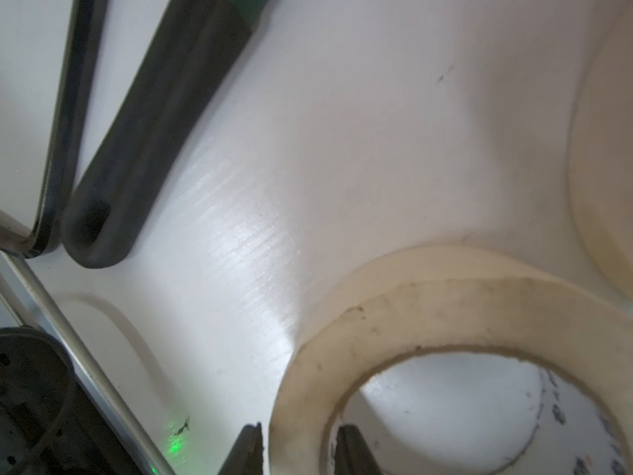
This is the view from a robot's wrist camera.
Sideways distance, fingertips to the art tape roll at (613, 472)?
right: 8.3 centimeters
